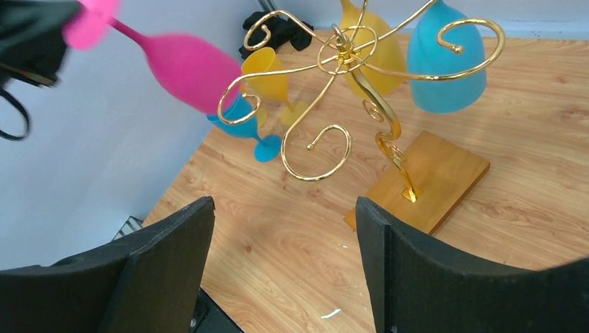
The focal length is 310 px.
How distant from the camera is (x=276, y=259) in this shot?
570mm

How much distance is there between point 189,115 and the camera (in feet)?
2.851

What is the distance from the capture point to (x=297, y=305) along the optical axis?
509mm

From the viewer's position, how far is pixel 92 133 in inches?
27.77

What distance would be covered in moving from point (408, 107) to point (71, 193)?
0.768 metres

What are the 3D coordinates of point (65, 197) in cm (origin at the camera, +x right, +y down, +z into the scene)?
(-52.5, 7.2, 70.8)

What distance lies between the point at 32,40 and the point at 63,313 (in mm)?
323

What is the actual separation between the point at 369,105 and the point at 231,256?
42.5 cm

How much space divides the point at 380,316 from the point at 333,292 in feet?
1.358

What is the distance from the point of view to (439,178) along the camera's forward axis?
48.3 centimetres

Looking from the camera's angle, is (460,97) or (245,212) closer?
(460,97)

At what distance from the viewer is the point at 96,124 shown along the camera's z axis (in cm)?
70.6

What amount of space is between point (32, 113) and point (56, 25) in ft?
1.534

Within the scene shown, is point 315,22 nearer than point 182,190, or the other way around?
point 182,190

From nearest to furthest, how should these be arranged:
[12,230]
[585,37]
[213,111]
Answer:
1. [213,111]
2. [585,37]
3. [12,230]

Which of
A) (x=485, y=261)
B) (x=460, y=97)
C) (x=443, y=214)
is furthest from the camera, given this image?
(x=443, y=214)

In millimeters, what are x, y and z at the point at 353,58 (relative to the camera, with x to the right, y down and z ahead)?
(53, -97, 277)

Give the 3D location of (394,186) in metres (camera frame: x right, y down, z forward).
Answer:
(0.165, 0.033, 0.512)

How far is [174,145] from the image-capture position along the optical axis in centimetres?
86.3

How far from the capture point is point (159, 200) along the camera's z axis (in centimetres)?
81.6

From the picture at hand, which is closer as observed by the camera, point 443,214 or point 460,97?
point 460,97

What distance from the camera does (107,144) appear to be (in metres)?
0.738

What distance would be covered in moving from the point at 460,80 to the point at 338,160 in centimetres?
31.8
